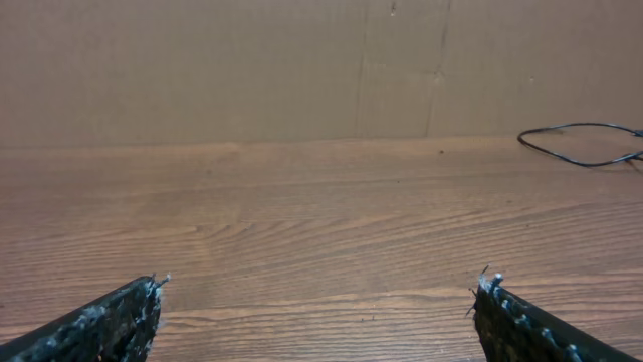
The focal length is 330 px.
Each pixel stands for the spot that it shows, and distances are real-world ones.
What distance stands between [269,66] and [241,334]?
1.422 feet

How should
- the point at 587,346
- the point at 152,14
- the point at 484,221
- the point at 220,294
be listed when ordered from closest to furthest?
the point at 587,346 → the point at 220,294 → the point at 484,221 → the point at 152,14

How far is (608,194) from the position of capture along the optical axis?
0.47 metres

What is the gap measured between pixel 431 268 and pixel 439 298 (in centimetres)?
3.7

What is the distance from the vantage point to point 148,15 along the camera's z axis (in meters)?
0.50

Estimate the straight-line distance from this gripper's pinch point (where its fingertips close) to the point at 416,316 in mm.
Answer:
227

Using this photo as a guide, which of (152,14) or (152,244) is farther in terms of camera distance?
(152,14)

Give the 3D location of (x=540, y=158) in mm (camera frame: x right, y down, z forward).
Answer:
(388, -42, 578)

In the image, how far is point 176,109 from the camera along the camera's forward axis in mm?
570

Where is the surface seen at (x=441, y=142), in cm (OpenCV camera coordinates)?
(22.9, -7.6, 62.8)

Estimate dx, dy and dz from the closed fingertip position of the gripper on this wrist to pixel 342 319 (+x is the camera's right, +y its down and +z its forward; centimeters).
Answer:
(1.8, 8.6, 18.8)

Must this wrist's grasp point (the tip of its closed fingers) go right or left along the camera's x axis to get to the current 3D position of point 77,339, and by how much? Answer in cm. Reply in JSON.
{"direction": "left", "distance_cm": 4.8}

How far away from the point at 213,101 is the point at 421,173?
1.232ft

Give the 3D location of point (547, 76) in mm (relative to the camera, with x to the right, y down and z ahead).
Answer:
(439, -205, 633)

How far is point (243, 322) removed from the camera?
27.8cm

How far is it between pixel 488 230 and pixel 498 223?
0.02 meters

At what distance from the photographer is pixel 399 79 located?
1.961 ft

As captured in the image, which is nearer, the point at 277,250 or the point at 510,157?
the point at 277,250

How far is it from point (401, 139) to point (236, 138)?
316mm

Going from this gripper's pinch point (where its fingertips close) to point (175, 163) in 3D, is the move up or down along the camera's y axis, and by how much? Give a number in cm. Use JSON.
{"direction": "up", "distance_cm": 6.3}

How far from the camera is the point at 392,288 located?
1.033 ft

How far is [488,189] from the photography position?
48.0 cm

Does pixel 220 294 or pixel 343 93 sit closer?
pixel 220 294

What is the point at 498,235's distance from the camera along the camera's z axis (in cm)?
38.7

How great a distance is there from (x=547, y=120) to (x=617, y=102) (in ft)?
0.51

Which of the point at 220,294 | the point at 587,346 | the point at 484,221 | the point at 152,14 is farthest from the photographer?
the point at 152,14

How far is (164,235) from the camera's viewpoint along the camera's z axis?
1.229 ft
